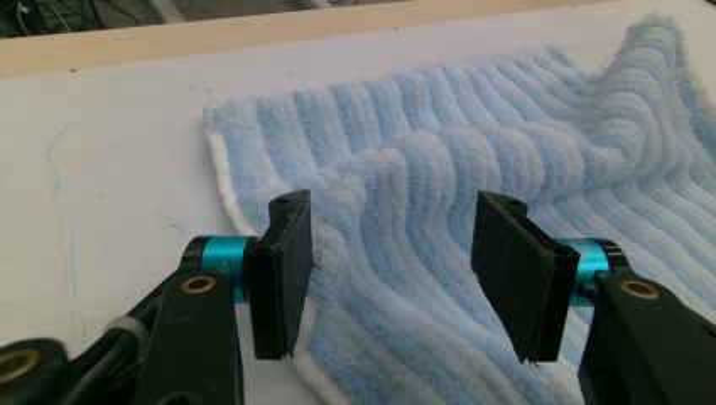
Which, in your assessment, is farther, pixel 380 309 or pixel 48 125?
pixel 48 125

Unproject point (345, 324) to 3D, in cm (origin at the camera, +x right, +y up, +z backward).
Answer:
(-0.4, -3.3, -10.0)

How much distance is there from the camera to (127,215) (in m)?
0.14

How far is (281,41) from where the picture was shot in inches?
9.31

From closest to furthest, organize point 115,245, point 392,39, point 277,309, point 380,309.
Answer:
point 277,309 → point 380,309 → point 115,245 → point 392,39

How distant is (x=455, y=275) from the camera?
12.1 centimetres

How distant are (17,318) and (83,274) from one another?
0.02m

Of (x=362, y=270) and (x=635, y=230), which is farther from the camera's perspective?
(x=635, y=230)

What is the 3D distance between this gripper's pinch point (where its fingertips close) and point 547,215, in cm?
8.7

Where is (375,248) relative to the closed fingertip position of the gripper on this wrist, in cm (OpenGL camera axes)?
(-0.4, -0.7, -0.2)

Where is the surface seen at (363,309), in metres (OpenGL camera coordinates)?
(0.002, -0.030, -0.103)

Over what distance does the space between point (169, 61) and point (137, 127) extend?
54 millimetres

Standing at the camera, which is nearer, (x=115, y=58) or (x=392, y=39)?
(x=115, y=58)

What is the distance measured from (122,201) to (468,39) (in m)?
0.25

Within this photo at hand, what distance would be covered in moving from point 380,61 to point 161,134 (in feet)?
0.46

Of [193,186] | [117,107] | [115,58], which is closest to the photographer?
[193,186]

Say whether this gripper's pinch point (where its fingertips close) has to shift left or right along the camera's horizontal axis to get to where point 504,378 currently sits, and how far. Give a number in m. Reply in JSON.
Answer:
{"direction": "right", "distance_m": 0.031}

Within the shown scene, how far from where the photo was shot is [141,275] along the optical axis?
0.418ft

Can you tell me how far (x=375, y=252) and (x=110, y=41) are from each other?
0.21 metres

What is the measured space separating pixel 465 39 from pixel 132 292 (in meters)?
0.27

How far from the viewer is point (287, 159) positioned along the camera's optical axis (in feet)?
0.54

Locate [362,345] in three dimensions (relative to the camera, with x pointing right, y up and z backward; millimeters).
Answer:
(1, -38, -98)

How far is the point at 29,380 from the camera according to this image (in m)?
0.05

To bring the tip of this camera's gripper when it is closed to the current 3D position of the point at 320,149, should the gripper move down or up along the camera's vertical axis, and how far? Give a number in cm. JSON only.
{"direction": "up", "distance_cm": 3.2}

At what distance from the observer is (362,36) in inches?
9.97

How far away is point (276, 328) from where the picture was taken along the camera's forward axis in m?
0.07

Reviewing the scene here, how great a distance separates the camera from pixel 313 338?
100 millimetres
